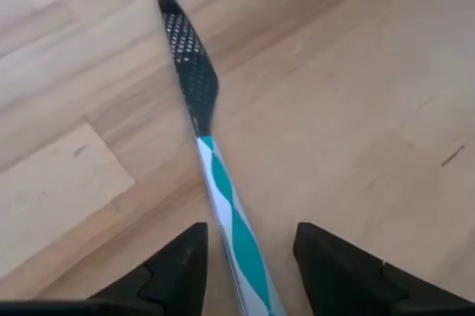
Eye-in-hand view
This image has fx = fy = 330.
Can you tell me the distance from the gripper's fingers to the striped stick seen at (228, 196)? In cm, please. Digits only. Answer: 2.1
